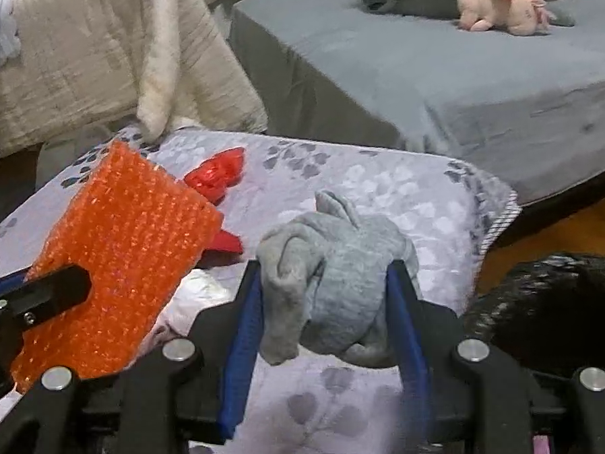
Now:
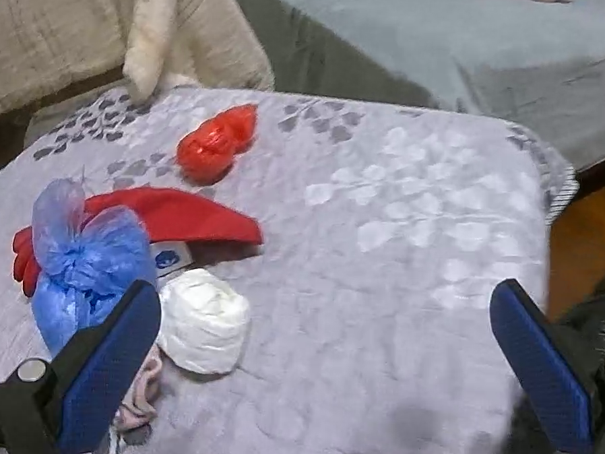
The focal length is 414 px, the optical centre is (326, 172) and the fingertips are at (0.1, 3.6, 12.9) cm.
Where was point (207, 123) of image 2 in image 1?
[205, 162]
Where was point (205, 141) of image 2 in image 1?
[203, 177]
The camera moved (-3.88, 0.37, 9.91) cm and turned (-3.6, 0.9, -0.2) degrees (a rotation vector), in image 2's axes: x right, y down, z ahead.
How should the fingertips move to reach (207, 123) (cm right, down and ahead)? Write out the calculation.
Same point in image 1: (205, 162)
Lens distortion: too large to triangulate
Depth ≈ 35.0 cm
Right of the camera ≈ -10.4 cm
Down from the camera ≈ -4.3 cm
Offset = (right, down, depth) - fingertips = (-10.4, -4.3, 35.0) - (0.1, 3.6, 12.9) = (-10.5, -7.9, 22.1) cm
Is that point where the fingertips would close? no
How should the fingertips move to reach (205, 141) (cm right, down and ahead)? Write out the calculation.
Same point in image 1: (203, 177)
Lens distortion: small
Corrected for the turn = (203, 177) rotated by (3.6, -0.9, 0.2) degrees = (196, 150)
Parallax in x = 196 - 205 = -9 px, too small to triangulate
Depth ≈ 33.6 cm
Right of the camera ≈ -10.1 cm
Down from the camera ≈ -2.6 cm
Offset = (right, down, depth) - fingertips = (-10.1, -2.6, 33.6) - (0.1, 3.6, 12.9) = (-10.2, -6.2, 20.7) cm
Is that point where the fingertips would close? no
